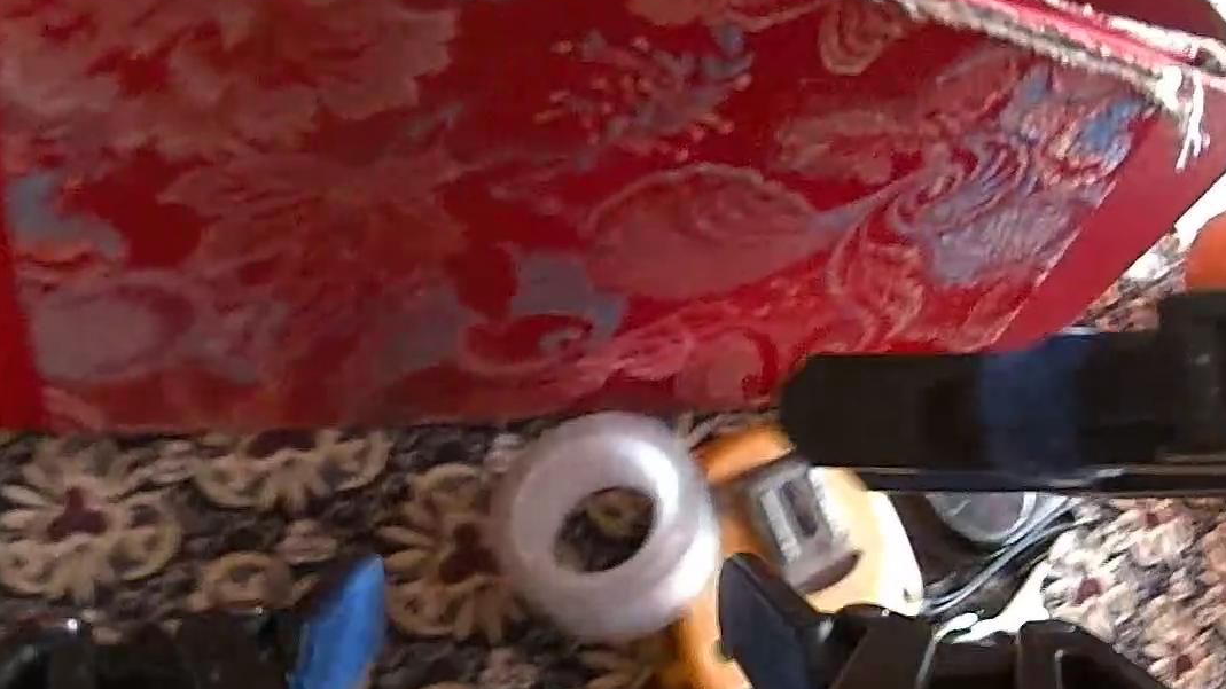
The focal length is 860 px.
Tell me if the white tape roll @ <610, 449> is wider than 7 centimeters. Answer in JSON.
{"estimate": false}
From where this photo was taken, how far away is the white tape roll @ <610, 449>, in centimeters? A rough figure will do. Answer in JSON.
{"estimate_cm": 16}
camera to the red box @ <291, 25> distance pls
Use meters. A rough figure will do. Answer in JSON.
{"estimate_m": 0.09}
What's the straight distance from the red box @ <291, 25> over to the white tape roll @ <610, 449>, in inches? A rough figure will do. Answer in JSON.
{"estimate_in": 4}
